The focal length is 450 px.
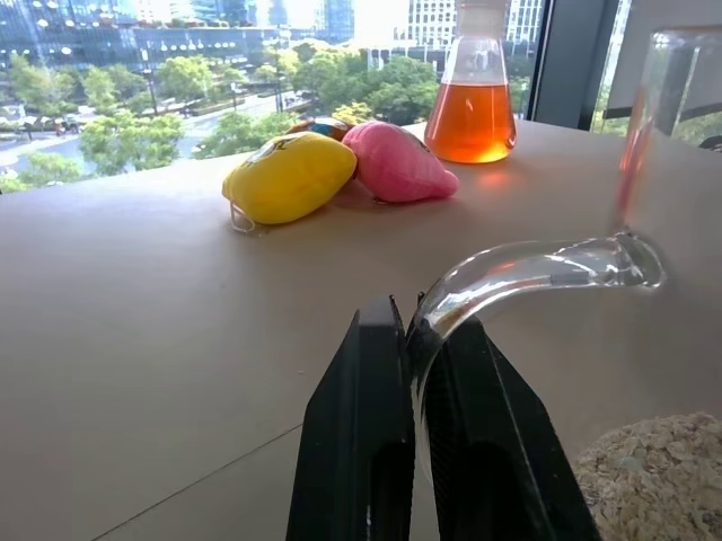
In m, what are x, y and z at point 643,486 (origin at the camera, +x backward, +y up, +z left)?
(-0.123, -0.059, -0.077)

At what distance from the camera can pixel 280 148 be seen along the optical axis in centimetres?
32.1

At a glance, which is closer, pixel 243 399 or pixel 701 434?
pixel 701 434

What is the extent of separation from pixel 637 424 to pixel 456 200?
266 mm

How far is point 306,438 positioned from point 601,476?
107 millimetres

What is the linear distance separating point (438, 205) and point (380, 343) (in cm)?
31.3

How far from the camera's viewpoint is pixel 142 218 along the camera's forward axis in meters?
0.362

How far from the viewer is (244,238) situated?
325 mm

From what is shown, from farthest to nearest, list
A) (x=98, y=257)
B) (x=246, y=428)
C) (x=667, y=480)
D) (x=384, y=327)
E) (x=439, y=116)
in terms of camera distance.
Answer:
(x=439, y=116) > (x=98, y=257) > (x=246, y=428) > (x=667, y=480) > (x=384, y=327)

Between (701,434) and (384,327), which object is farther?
(701,434)

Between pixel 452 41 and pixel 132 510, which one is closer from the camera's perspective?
pixel 132 510

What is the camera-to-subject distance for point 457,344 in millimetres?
75

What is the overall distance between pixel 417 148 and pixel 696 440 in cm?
26.8

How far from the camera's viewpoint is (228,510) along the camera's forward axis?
0.138m

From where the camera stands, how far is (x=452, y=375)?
0.069m

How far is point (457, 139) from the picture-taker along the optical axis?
18.22 inches

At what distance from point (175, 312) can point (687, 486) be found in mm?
225

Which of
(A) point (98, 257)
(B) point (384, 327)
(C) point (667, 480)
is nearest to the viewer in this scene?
(B) point (384, 327)

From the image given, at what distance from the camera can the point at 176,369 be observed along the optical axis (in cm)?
19.9

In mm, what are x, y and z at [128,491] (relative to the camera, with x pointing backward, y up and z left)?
(-145, -72, 77)

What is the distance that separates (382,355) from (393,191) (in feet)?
0.962

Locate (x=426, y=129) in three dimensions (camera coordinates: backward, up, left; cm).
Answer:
(-48.1, 15.3, -6.7)

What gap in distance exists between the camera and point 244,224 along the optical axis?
344mm
